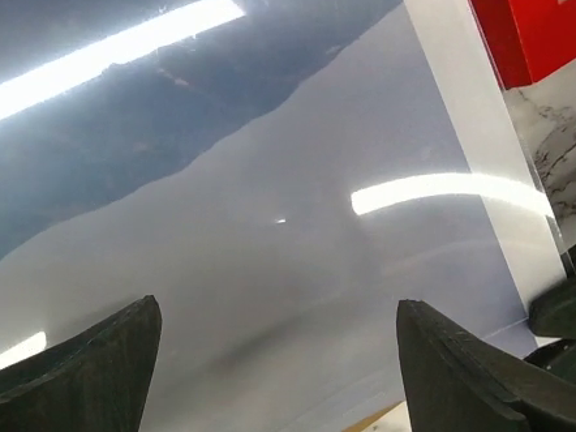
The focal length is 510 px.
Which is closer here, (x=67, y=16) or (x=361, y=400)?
(x=67, y=16)

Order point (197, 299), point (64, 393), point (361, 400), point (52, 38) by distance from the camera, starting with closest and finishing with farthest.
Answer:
point (64, 393), point (52, 38), point (197, 299), point (361, 400)

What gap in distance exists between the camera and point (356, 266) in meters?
0.183

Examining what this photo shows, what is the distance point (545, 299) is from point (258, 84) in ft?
0.393

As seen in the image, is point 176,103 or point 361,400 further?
point 361,400

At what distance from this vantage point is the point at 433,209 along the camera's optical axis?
185mm

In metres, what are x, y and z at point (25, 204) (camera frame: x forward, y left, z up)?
(0.141, 0.072, 0.003)

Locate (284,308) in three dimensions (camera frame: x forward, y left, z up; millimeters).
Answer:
(179, 1, -33)

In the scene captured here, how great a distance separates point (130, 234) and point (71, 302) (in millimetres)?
26

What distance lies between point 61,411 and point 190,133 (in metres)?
0.091

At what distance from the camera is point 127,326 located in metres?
0.124

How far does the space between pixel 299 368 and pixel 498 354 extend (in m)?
0.099

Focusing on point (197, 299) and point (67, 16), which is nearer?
point (67, 16)

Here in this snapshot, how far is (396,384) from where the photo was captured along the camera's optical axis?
0.655 feet

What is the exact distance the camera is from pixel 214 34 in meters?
0.154

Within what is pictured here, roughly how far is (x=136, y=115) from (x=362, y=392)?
0.431ft

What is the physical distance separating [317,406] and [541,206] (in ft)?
0.362

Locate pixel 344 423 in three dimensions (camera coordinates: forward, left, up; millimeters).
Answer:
(197, -23, -83)

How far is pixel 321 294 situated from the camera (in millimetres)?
183

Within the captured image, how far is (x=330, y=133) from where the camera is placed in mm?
173

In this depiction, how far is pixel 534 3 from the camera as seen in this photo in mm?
173

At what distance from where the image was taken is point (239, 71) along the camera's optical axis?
15.9 centimetres

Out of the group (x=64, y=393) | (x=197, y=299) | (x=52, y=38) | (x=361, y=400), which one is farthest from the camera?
(x=361, y=400)
